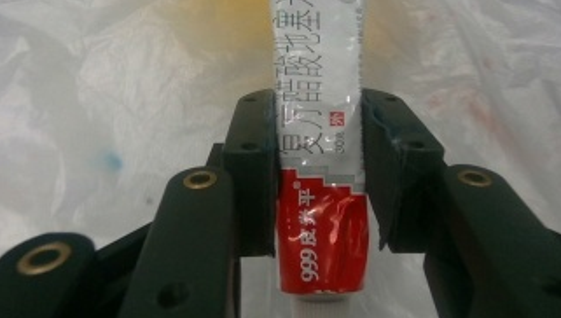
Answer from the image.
Find the distance between point [479, 205] and the camera.
A) 2 in B) 3 in C) 8 in D) 5 in
Answer: B
Tell me the distance between the camera and point [320, 88].
A) 14 in B) 2 in C) 4 in D) 7 in
Answer: C
For this photo, is point [376, 149] or point [380, 308] closer to the camera?
A) point [380, 308] B) point [376, 149]
Answer: B
Is point [467, 207] or is point [86, 14] the farther one from the camera?
A) point [86, 14] B) point [467, 207]
Answer: A
